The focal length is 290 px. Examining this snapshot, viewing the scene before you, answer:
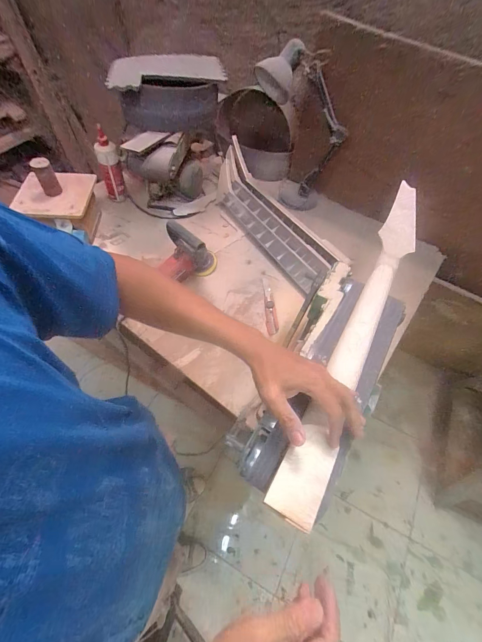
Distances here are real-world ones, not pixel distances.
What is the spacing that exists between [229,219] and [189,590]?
4.214 feet

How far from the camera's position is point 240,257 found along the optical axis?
95.1 centimetres

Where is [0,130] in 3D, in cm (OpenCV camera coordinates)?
(-126.1, -100.1, 154.4)

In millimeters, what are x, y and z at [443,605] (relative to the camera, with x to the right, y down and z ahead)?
(717, 1011, 1044)

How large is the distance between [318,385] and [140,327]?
0.571 meters

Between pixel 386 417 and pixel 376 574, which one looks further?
pixel 386 417

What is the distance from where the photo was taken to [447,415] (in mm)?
1420

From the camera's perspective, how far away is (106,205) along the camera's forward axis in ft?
3.405

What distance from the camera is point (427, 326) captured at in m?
1.191

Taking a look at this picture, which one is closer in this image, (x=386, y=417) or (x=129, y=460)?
(x=129, y=460)

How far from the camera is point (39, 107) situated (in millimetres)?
1549

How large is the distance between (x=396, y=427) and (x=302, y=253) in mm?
996

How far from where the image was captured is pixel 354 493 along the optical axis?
1220 millimetres

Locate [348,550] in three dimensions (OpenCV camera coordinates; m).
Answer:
(0.410, 0.879, 1.126)

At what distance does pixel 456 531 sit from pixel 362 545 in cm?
38.4

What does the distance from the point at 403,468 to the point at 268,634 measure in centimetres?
127.2

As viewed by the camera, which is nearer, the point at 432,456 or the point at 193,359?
the point at 193,359

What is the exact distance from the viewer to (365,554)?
3.686 ft

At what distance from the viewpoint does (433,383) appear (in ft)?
4.934

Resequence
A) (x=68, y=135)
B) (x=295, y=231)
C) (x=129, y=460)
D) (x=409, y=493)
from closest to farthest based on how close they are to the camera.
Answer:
(x=129, y=460) < (x=295, y=231) < (x=409, y=493) < (x=68, y=135)

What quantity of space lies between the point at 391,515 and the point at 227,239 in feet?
4.148

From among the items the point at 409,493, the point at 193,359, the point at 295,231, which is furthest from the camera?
the point at 409,493

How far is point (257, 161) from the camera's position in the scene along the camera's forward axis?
3.982 ft
